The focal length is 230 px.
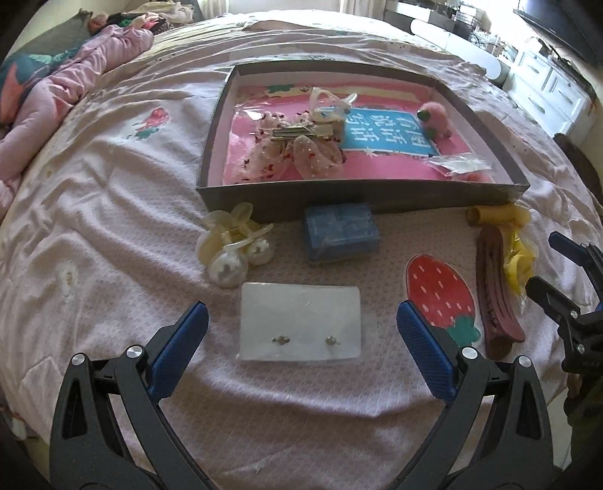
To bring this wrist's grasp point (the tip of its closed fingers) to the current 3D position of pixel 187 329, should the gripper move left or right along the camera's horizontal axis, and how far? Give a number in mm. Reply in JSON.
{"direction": "left", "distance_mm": 49}

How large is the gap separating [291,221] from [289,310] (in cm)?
6.1

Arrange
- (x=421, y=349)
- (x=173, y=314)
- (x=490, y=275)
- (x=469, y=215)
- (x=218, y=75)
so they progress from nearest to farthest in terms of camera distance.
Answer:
(x=421, y=349) → (x=173, y=314) → (x=490, y=275) → (x=469, y=215) → (x=218, y=75)

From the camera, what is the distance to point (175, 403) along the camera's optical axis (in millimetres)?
87

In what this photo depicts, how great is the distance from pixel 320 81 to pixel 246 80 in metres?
0.10

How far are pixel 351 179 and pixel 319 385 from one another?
112mm

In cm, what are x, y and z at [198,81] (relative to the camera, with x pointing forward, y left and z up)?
(27.2, 15.8, 24.4)

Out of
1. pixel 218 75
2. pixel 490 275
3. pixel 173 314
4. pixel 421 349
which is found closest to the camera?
pixel 421 349

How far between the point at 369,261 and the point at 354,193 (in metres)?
0.04

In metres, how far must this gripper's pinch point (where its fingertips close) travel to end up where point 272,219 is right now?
0.05

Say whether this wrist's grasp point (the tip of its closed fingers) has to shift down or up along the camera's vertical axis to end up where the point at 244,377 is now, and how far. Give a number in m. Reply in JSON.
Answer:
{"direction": "down", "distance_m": 0.033}

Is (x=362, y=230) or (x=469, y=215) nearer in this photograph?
(x=362, y=230)

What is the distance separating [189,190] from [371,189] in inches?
5.12

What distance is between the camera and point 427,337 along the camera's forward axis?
77mm

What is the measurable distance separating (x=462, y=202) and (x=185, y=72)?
439 mm

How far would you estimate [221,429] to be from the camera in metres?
0.09

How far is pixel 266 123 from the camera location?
178mm

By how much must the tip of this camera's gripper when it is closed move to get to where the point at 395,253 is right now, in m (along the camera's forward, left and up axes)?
(0.013, -0.063, 0.026)

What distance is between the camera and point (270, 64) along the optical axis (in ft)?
0.77

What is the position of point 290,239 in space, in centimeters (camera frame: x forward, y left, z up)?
(14.6, 0.6, 0.1)

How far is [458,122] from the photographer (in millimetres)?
234

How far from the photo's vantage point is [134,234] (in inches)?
5.41

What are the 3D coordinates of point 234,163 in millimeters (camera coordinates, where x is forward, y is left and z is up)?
(176, 54, 62)

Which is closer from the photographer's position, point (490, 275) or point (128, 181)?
point (490, 275)

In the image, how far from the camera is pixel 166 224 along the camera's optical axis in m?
0.14

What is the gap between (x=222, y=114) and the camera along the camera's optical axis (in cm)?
18.1
